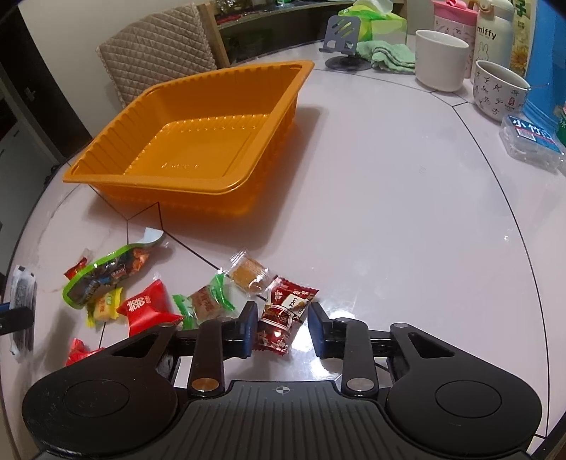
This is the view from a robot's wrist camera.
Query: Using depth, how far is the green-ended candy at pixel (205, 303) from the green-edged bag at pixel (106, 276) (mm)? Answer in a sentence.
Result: My estimate is 104 mm.
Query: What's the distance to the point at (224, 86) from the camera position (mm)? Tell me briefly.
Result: 299 mm.
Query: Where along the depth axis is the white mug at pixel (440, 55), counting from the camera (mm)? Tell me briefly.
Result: 242 mm from the camera.
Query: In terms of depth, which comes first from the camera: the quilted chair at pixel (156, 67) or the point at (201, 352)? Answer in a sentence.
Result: That's the point at (201, 352).
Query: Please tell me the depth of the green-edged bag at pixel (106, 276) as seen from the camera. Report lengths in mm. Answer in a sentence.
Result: The green-edged bag at pixel (106, 276) sits about 195 mm away.
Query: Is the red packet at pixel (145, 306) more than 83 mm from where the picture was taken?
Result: yes
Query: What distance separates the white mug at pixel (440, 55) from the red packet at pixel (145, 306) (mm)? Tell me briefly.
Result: ~442 mm
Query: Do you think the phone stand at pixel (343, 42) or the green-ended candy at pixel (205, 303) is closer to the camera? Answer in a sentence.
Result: The green-ended candy is in front.
